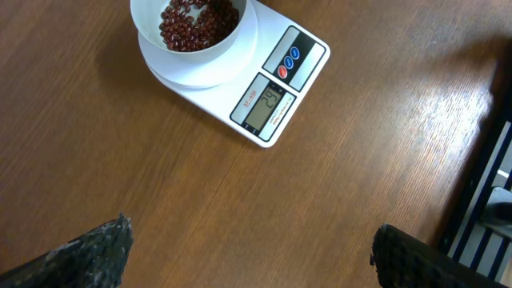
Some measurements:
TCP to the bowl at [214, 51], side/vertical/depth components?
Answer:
1.7 inches to the left, 1.6 inches up and 8.6 inches forward.
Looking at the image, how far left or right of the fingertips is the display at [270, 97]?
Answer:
0.7 inches to the right.
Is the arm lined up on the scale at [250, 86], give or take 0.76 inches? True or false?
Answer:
True.
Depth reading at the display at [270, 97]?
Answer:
About 12.4 inches.
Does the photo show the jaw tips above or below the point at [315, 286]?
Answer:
Above.
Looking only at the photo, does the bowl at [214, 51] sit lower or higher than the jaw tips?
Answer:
Higher.
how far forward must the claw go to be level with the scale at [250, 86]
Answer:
About 9.5 inches.
